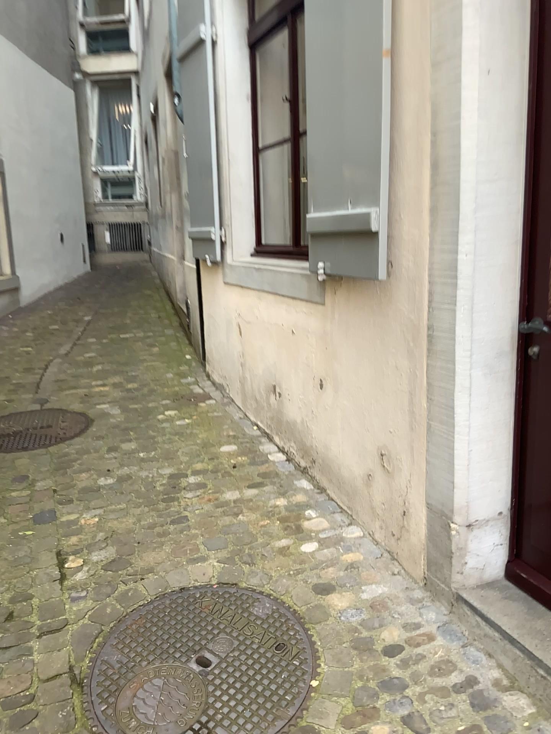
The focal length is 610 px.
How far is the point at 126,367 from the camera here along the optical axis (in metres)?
4.80

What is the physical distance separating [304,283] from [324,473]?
89cm

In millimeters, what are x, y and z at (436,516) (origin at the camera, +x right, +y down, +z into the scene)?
(549, 534, 2074)

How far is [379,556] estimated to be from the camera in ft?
7.77

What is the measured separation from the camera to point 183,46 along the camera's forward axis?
3.84 m

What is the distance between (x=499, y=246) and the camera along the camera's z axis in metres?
1.83

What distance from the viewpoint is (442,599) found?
2.11 metres

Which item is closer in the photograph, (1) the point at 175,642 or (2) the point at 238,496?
(1) the point at 175,642

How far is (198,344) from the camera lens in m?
4.95

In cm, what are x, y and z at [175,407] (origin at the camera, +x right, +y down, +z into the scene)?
(-64, 31, 395)

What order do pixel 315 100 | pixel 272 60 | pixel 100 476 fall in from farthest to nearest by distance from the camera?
1. pixel 272 60
2. pixel 100 476
3. pixel 315 100

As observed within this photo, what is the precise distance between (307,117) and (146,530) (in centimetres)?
180

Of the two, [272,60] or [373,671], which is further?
[272,60]

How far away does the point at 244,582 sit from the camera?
88.7 inches

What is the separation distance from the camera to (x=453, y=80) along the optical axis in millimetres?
1721

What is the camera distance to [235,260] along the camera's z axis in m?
3.68

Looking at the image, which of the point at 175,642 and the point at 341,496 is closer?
the point at 175,642

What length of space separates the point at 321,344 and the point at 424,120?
1102 mm

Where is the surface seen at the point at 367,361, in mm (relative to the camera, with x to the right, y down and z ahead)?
(359, 9, 2363)

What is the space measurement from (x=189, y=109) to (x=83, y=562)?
284cm

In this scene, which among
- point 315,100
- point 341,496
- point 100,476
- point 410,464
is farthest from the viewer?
point 100,476

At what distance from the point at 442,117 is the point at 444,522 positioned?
1277mm

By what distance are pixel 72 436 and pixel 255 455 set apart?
1126mm
